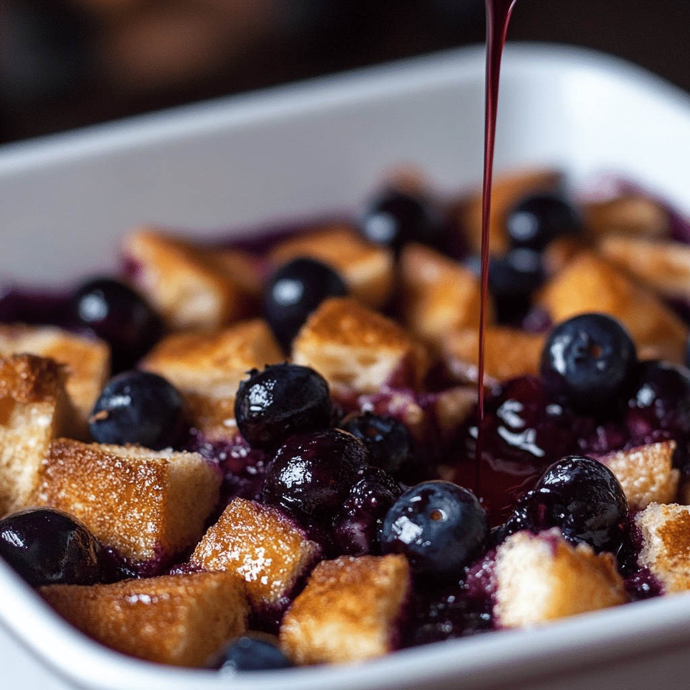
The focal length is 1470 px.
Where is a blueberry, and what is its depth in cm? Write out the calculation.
Location: (575, 505)
Edge pixels: (519, 499), (626, 509)
Size in the image = sqrt((626 - 519)**2 + (509 - 499)**2) = 107 px
Actual size ~ 1.6 cm
Distance from the camera = focal length * actual size / size in the image = 1470 * 1.6 / 107 = 22.0 cm
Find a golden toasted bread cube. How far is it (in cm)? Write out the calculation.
Location: (156, 614)
Edge pixels: (49, 604), (246, 618)
Size in the image = sqrt((246 - 49)**2 + (618 - 604)**2) = 197 px
Actual size ~ 2.7 cm
Distance from the camera = focal length * actual size / size in the image = 1470 * 2.7 / 197 = 20.1 cm
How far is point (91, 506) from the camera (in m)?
0.227
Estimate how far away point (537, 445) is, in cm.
24.8
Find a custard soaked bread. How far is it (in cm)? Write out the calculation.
Location: (131, 497)
Edge pixels: (37, 472), (207, 517)
Size in the image = sqrt((207 - 37)**2 + (517 - 472)**2) = 176 px
Actual size ~ 2.7 cm
Distance from the camera = focal length * actual size / size in the image = 1470 * 2.7 / 176 = 22.6 cm
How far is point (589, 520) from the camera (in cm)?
21.3
